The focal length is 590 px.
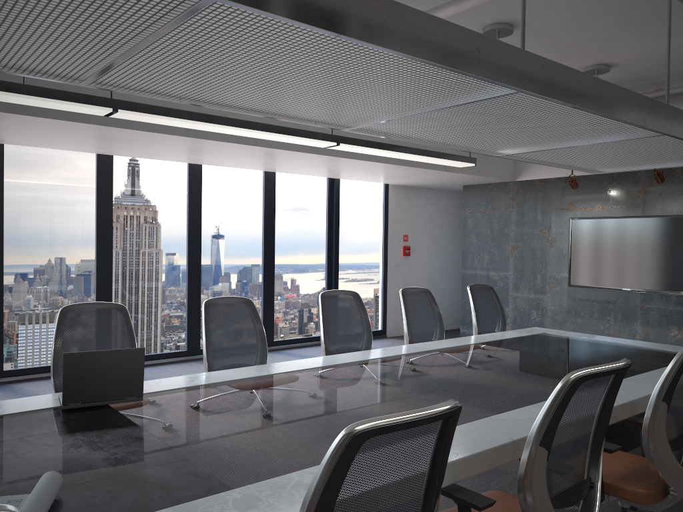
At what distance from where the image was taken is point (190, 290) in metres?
7.73

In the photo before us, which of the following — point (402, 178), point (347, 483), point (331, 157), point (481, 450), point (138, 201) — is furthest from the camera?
point (402, 178)

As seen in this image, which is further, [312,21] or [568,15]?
[568,15]

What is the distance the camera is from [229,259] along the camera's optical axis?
8.09 metres

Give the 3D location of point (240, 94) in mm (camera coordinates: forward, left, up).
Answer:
(3045, 520, 833)

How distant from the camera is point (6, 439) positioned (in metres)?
2.37

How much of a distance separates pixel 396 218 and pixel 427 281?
1346 mm

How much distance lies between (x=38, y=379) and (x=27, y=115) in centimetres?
318

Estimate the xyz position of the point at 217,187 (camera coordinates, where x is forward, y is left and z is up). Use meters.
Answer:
(7.95, 1.67, 0.93)

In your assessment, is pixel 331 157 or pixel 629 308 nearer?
pixel 331 157

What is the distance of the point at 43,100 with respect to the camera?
12.6ft

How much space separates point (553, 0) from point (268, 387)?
341 centimetres

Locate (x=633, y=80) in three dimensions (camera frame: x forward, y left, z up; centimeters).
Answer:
(634, -314, 188)

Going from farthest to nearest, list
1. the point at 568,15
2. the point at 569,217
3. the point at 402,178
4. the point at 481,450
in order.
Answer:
the point at 402,178 > the point at 569,217 > the point at 568,15 > the point at 481,450

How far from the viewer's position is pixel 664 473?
8.59 feet

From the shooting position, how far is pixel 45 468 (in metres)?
2.08

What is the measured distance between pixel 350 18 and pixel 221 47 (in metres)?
0.54

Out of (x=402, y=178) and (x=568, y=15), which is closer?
(x=568, y=15)

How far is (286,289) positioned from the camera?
28.6 feet

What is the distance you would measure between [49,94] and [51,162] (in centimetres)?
310

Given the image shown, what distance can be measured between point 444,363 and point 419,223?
21.2 ft

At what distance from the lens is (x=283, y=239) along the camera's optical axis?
8.65m

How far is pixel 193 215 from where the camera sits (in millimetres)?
7727
